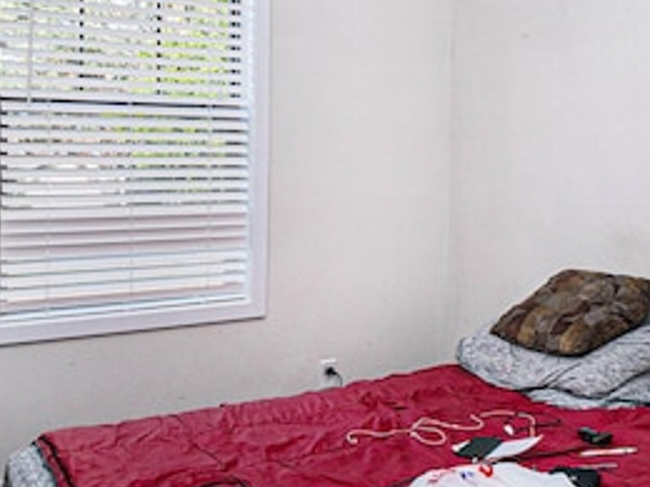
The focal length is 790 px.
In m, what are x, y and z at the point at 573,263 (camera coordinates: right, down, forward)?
(0.95, 0.07, 2.98)

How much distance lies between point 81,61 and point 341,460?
1.71 m

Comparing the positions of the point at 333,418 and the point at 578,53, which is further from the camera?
the point at 578,53

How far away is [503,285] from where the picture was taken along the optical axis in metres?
3.36

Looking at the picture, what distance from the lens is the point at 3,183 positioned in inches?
111

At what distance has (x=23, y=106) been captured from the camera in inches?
111

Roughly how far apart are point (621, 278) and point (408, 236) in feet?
3.62

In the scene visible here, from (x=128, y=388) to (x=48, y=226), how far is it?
68 centimetres

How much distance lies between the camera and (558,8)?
9.68 ft

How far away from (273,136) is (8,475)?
1590 millimetres

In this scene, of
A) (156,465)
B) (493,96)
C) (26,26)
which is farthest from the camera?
(493,96)

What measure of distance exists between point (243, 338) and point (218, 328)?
0.11 meters

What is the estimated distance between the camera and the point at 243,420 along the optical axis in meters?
2.40

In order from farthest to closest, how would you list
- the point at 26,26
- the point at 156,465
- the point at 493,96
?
the point at 493,96, the point at 26,26, the point at 156,465

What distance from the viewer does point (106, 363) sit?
10.1ft

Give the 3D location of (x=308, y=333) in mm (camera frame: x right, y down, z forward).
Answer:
(-59, 361, 3416)

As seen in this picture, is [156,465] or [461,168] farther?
[461,168]

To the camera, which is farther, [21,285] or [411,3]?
[411,3]

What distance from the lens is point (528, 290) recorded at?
10.5 ft

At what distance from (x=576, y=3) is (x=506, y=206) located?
35.1 inches

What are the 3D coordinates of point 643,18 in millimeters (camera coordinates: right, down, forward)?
(1111, -781, 2601)

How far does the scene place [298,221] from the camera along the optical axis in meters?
3.33

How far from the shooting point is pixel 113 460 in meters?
2.09
